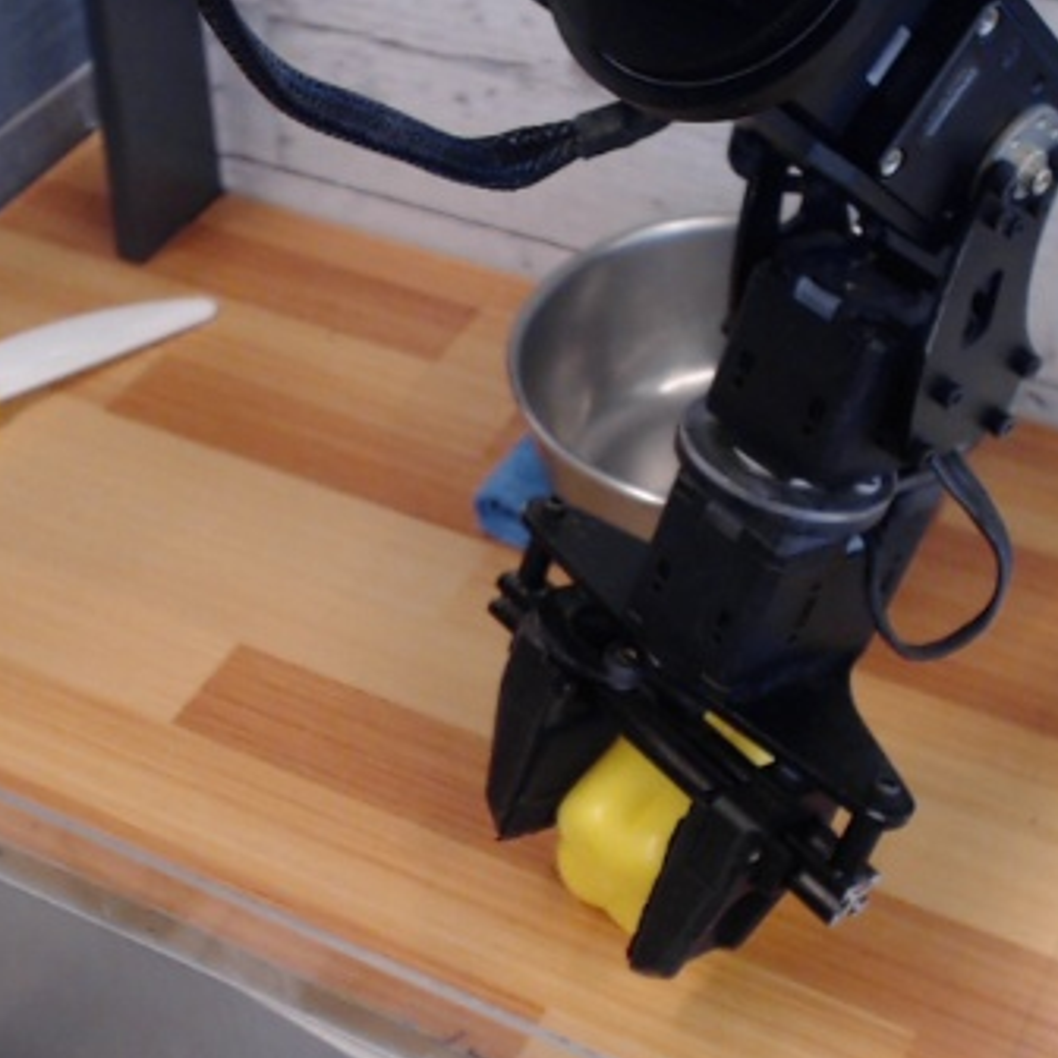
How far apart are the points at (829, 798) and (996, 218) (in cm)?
10.7
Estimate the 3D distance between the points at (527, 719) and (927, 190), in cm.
15.0
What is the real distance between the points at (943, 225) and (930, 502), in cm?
7.7
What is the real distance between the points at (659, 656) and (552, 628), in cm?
3.1
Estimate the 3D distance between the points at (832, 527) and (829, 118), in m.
0.087
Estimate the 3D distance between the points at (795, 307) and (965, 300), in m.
0.029
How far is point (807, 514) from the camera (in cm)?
32.7
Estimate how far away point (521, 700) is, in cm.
39.3
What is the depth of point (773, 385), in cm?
32.7
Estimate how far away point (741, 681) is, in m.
0.355
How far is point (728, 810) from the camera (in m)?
0.354
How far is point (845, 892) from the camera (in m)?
0.352
